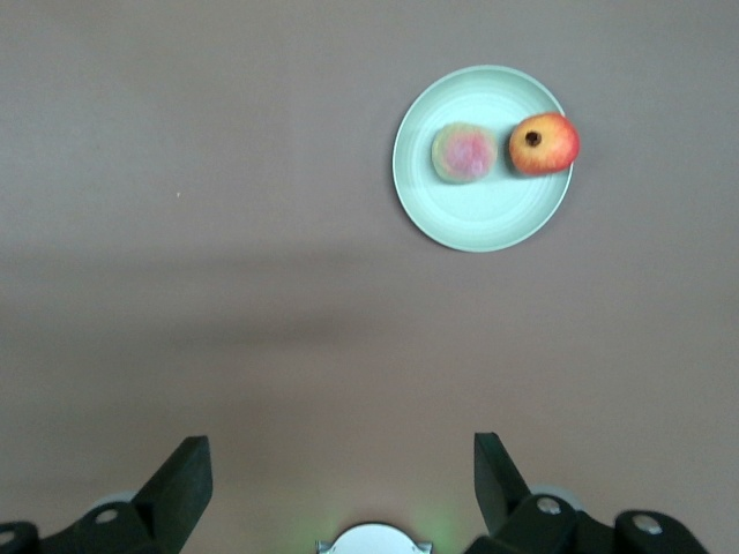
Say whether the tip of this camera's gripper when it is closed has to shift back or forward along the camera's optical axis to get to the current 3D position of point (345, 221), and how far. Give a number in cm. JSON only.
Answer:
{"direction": "forward", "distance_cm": 43.6}

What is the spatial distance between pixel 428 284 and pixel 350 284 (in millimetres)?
108

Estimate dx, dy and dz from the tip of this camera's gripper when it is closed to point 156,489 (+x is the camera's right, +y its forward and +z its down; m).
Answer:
(-0.045, -0.049, -0.005)

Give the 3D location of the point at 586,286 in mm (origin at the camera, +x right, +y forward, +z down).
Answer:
(292, 607, 11)

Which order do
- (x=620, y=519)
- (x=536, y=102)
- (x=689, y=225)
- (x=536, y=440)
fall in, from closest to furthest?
(x=620, y=519)
(x=536, y=102)
(x=689, y=225)
(x=536, y=440)

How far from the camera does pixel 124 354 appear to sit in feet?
2.128

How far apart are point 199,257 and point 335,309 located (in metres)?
0.201

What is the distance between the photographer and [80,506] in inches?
27.71

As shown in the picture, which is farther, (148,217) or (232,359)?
(232,359)

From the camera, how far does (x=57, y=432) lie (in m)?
0.677

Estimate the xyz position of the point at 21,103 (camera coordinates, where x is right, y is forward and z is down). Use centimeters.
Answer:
(-46.0, 58.0, -23.0)

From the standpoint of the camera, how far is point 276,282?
620 millimetres

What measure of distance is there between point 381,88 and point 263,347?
0.387 m

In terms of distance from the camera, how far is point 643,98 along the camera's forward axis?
555 mm

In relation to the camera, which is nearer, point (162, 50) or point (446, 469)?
point (162, 50)

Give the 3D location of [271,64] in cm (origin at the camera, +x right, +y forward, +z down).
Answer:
(-12.7, 56.1, -27.2)

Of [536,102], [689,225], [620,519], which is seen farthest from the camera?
[689,225]

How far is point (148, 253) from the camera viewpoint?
61.6 centimetres

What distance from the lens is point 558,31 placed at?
54.3 centimetres

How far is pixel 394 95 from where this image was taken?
0.565m

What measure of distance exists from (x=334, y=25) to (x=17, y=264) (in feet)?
1.789

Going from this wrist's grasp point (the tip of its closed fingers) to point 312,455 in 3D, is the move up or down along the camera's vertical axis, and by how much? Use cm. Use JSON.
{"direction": "down", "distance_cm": 20.8}

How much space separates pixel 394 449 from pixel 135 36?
663 mm

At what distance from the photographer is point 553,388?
0.640 metres

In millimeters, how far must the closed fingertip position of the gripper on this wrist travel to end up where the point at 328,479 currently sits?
577

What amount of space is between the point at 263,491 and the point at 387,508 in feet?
0.635

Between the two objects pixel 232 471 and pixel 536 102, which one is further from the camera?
pixel 232 471
